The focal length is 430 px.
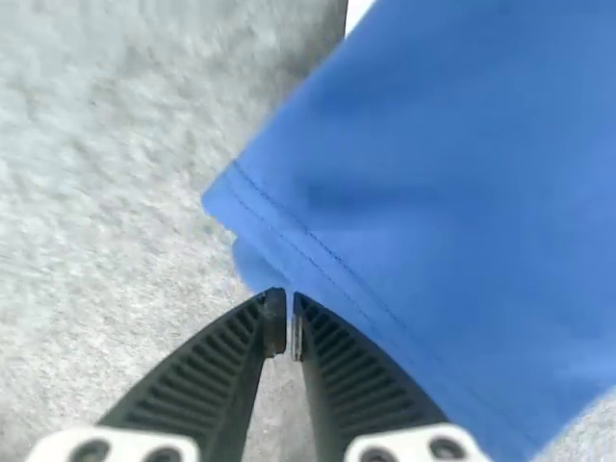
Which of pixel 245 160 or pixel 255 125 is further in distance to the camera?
pixel 255 125

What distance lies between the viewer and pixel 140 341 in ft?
0.805

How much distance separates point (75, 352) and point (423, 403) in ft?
0.754

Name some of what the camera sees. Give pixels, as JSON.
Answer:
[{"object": "blue shirt", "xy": [462, 192]}]

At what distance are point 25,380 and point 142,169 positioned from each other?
15.7 centimetres

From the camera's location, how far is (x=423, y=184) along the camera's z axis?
0.492ft

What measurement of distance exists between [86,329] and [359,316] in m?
0.169

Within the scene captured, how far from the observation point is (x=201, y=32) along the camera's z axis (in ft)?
0.594

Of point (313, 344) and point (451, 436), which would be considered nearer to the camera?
point (451, 436)

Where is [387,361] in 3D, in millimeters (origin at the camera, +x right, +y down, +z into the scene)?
(16, 30, 100)

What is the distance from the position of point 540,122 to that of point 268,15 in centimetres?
11.2

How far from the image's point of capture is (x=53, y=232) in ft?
0.723

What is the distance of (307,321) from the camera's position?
0.119 meters

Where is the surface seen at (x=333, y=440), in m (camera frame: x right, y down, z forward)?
(0.003, 0.039, 0.080)

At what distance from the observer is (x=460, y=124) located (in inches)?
5.68

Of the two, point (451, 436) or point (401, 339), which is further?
point (401, 339)

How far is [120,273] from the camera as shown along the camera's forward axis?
22.9 cm

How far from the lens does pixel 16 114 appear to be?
0.650ft
